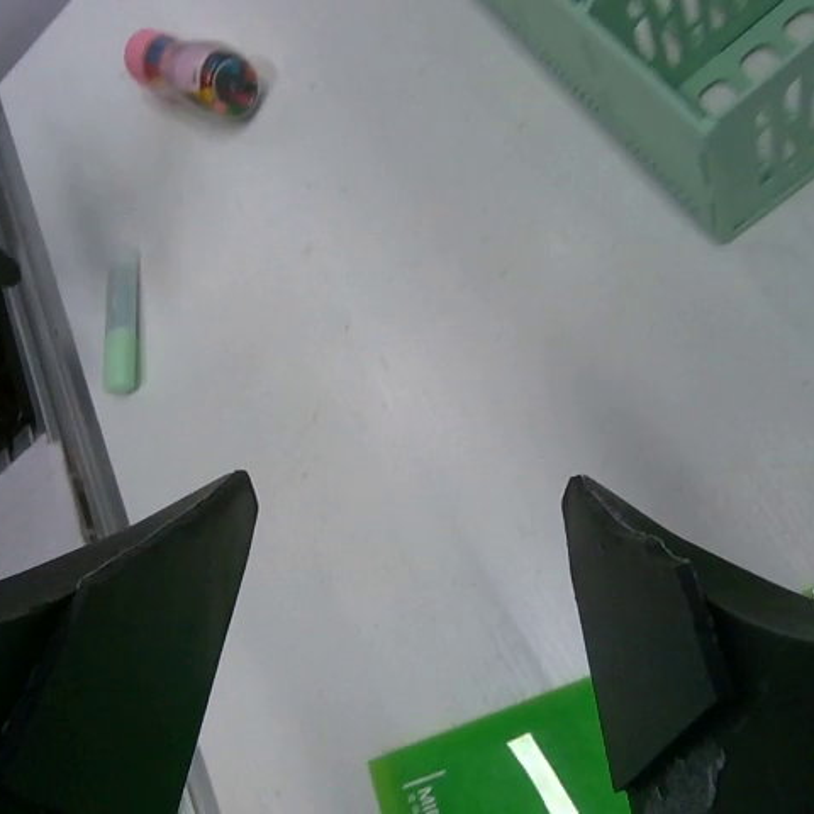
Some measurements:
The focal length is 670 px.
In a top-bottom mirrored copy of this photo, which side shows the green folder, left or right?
right
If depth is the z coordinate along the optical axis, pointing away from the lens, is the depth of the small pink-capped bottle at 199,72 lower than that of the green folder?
no
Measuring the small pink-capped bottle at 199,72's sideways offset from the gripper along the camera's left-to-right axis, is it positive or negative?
negative
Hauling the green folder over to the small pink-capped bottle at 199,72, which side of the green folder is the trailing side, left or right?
right
